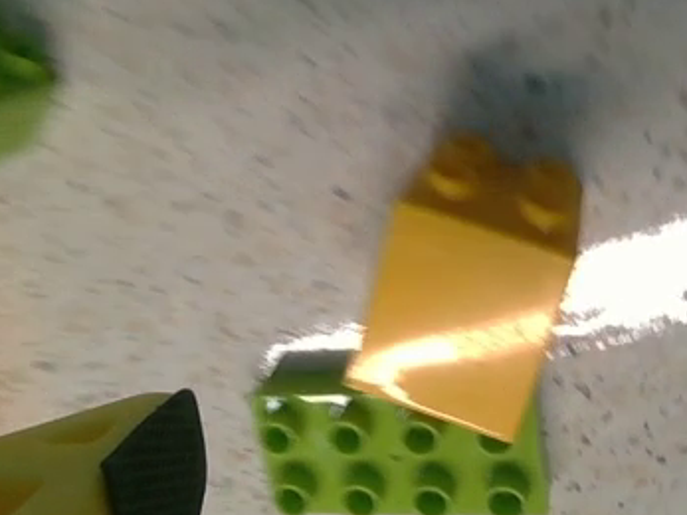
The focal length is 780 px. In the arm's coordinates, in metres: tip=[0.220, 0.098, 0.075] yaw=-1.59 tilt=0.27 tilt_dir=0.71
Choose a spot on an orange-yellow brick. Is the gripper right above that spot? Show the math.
Orange-yellow brick: pixel (472, 298)
Spot straight below the gripper: (509, 301)
Offset right in the image: about -0.006 m
Offset up in the image: about 0.001 m
Image right, in the arm's axes = (cos(yaw), sin(yaw)) = (cos(-1.59), sin(-1.59)) = (-0.019, -1.000)
Image up, in the arm's axes = (-sin(yaw), cos(yaw)) = (1.000, -0.019)
Move = offset right * image right + offset up * image up = -0.006 * (-0.019, -1.000) + 0.001 * (1.000, -0.019) = (0.001, 0.006) m
Goal = tip + move = (0.220, 0.098) + (0.001, 0.006) = (0.221, 0.104) m
Length of the move = sqrt(0.001^2 + 0.006^2) = 0.006 m
Lined up (within 0.02 m)? 0.006 < 0.02, so yes
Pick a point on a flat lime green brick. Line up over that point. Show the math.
Flat lime green brick: pixel (402, 458)
Spot straight below the gripper: (509, 301)
Offset right in the image: about -0.026 m
Offset up in the image: about -0.051 m
Image right, in the arm's axes = (cos(yaw), sin(yaw)) = (cos(-1.59), sin(-1.59)) = (-0.019, -1.000)
Image up, in the arm's axes = (-sin(yaw), cos(yaw)) = (1.000, -0.019)
Move = offset right * image right + offset up * image up = -0.026 * (-0.019, -1.000) + (-0.051) * (1.000, -0.019) = (-0.051, 0.027) m
Goal = tip + move = (0.220, 0.098) + (-0.051, 0.027) = (0.169, 0.125) m
Length of the move = sqrt((-0.051)^2 + 0.027^2) = 0.058 m
Lined up before moving (within 0.02 m)? 0.058 >= 0.02, so no
